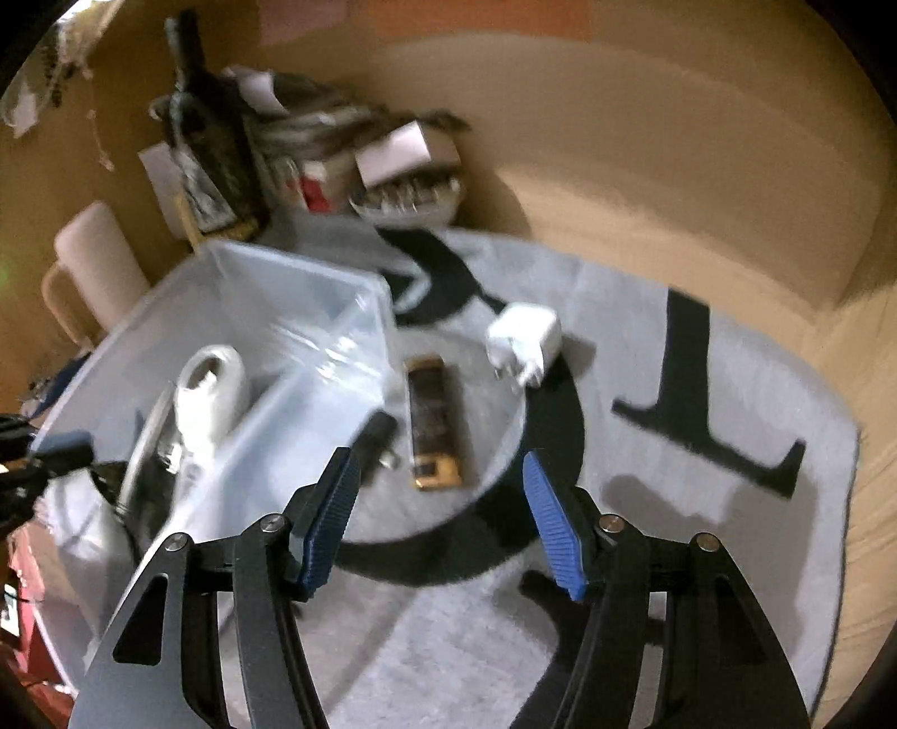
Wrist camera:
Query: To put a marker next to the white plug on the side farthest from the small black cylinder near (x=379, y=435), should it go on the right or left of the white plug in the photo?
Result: right
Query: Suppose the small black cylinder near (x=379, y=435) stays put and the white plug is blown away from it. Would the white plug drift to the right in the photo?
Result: yes
